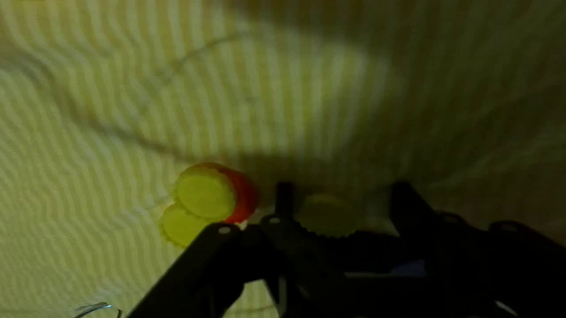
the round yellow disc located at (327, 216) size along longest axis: 3.4 cm
